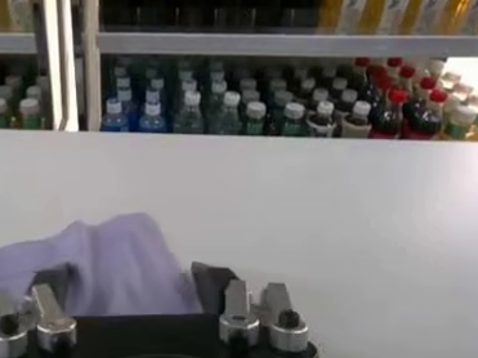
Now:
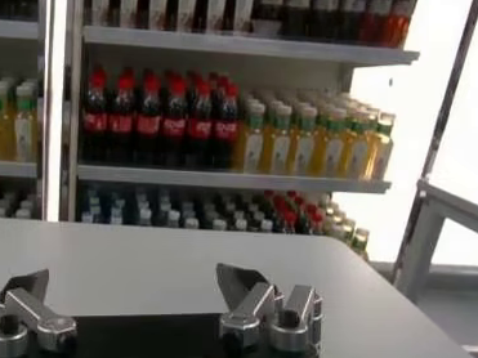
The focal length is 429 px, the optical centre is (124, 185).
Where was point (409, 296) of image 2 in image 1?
out of view
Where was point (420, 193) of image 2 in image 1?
out of view
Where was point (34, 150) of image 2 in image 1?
[32, 14]
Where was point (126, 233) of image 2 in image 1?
[173, 153]
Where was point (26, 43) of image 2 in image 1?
out of view
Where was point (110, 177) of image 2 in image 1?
[142, 48]
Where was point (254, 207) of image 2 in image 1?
[341, 84]
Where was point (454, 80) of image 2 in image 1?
out of view
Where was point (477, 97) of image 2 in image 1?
out of view
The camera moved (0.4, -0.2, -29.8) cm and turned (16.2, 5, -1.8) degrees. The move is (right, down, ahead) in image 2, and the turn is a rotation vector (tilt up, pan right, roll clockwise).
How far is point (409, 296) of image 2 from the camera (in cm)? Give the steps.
Same point in image 1: out of view, so can't triangulate
Estimated depth ≈ 111.0 cm
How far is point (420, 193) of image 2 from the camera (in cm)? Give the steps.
Same point in image 1: out of view, so can't triangulate
Estimated depth ≈ 108.7 cm
